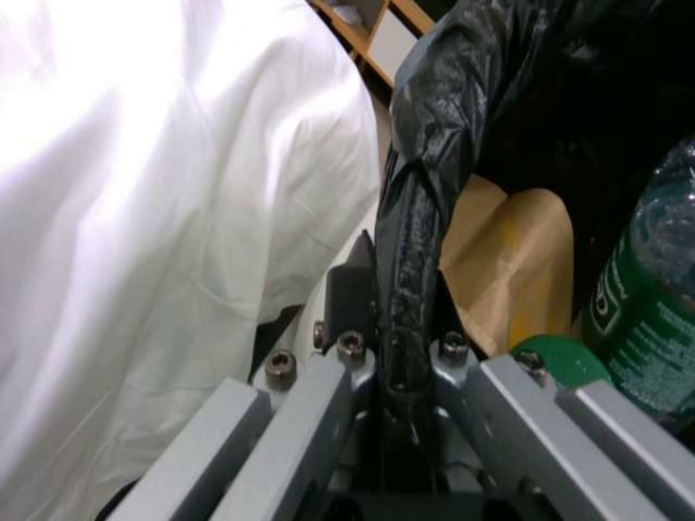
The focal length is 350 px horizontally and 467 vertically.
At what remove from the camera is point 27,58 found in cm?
12.9

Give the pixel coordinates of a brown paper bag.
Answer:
[513,268]

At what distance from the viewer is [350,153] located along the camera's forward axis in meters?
0.343

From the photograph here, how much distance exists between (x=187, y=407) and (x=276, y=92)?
0.550ft

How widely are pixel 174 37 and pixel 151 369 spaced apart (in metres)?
0.129

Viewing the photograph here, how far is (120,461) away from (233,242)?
121mm

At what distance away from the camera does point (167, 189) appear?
0.513 ft

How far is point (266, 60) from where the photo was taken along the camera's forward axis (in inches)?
9.06

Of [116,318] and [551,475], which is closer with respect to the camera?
[551,475]

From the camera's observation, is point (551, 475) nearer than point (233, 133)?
Yes

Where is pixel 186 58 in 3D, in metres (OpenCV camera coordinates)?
(-0.079, -0.075, 0.173)

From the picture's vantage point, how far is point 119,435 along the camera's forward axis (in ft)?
0.642

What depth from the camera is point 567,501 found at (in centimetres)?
6.3

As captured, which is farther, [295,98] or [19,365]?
[295,98]

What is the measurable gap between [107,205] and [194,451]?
10.6cm

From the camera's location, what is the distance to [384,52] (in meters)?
1.660

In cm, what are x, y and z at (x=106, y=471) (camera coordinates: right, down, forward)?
(-14.1, 9.3, 20.5)

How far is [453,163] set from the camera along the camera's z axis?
4.21 inches
